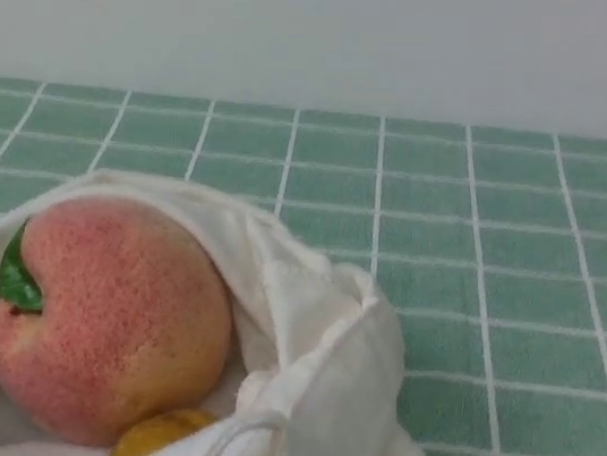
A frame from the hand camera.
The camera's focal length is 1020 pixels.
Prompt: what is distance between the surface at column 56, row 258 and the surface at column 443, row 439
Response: approx. 15.1 centimeters

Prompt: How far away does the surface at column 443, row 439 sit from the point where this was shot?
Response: approx. 36.2 centimeters

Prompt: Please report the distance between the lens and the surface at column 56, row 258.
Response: approx. 30.5 centimeters

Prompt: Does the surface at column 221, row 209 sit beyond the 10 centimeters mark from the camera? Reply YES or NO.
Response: YES

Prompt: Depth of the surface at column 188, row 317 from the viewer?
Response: approx. 31.3 centimeters

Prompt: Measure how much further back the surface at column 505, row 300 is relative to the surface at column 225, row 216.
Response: approx. 8.8 centimeters

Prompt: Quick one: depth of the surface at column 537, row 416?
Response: approx. 37.4 centimeters

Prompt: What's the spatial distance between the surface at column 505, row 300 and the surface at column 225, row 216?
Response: approx. 14.6 centimeters

